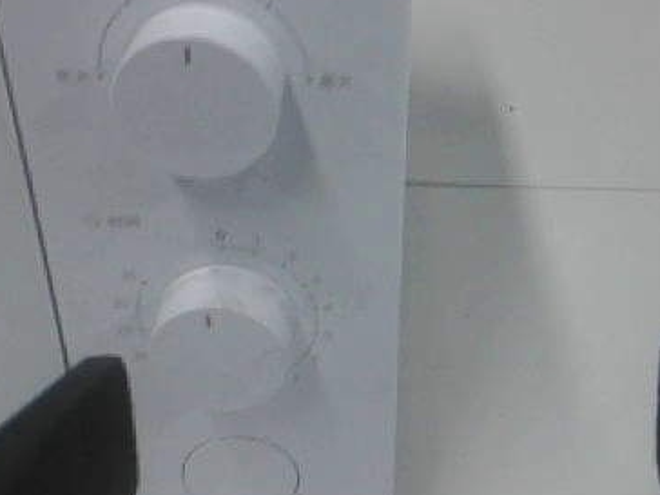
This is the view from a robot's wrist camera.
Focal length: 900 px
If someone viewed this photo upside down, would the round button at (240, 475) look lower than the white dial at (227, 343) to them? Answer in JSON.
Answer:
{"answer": "no"}
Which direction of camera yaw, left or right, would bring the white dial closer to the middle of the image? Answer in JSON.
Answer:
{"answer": "left"}
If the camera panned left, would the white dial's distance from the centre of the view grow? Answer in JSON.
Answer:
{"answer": "no"}
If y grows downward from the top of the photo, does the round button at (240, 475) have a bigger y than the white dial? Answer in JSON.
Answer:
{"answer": "yes"}
